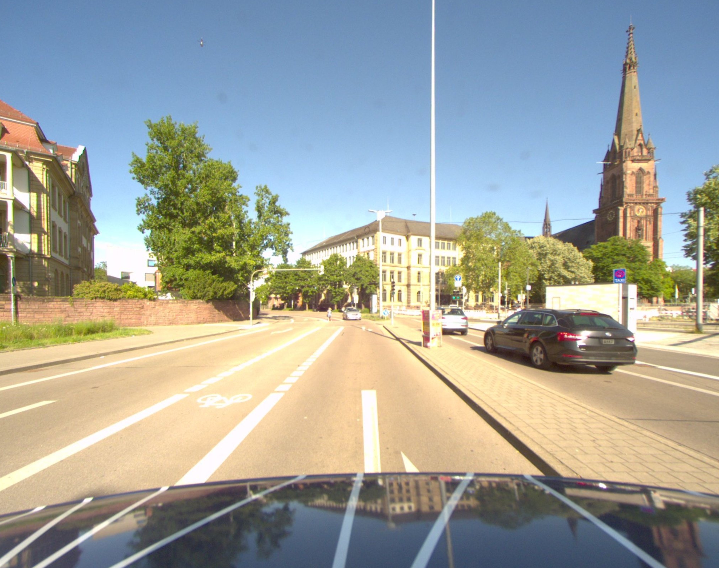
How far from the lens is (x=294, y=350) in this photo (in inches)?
512

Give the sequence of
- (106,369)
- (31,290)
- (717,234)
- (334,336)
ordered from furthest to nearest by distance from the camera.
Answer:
(717,234), (31,290), (334,336), (106,369)

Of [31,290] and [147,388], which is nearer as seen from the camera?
[147,388]

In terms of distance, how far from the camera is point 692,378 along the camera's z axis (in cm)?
758

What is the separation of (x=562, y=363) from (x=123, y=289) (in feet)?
95.7

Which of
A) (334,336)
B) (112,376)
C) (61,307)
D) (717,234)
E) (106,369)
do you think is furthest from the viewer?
(717,234)

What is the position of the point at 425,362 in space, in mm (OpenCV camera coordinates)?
(1828, 2166, 8736)

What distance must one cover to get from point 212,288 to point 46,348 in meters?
19.2

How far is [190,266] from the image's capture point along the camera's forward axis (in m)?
35.7

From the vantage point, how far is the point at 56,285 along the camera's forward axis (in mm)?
33634

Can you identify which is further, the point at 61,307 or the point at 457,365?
the point at 61,307

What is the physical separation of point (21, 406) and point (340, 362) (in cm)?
691

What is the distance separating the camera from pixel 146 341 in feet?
52.6

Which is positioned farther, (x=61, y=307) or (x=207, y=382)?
(x=61, y=307)

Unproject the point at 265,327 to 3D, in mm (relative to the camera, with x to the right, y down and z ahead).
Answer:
(-8076, 3873, 28109)

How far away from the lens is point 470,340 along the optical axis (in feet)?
51.9

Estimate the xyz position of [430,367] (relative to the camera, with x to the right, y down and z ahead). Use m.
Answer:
(1.77, 2.10, 7.92)

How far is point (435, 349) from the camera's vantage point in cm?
1059

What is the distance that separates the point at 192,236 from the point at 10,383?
25.2m

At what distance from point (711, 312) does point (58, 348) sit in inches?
2002

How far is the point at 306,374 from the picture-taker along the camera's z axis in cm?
814

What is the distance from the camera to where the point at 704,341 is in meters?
15.5

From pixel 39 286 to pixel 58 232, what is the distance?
7784mm
